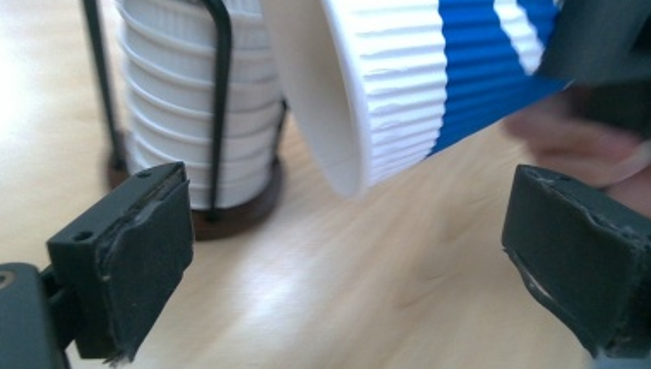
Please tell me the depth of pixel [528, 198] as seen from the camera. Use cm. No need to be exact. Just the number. 9
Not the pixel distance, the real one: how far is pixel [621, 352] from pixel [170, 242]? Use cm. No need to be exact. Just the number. 9
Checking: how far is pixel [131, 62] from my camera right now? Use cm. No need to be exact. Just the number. 16
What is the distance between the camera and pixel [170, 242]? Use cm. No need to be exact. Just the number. 8
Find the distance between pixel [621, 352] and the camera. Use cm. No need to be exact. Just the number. 7
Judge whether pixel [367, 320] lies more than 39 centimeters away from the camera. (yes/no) No.
